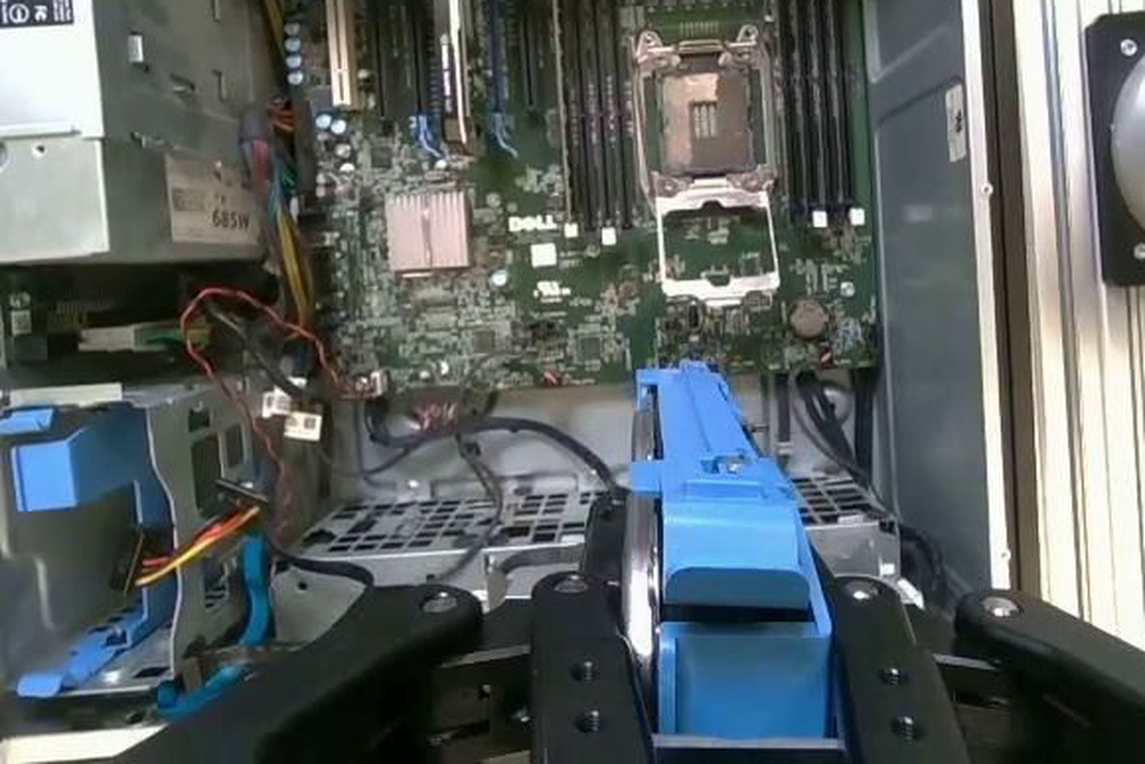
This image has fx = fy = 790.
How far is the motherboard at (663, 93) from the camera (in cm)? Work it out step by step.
Real span ≈ 31.1 cm
Opposite edges: (311, 110), (863, 84)
Span in the image = √((863 − 311)² + (110 − 84)²) = 553 px
Depth = focal length × real span ÷ span in the image = 790 × 31.1 ÷ 553 = 44.4 cm
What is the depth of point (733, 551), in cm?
10.2
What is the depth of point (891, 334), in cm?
43.8
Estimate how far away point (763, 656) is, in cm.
9.9
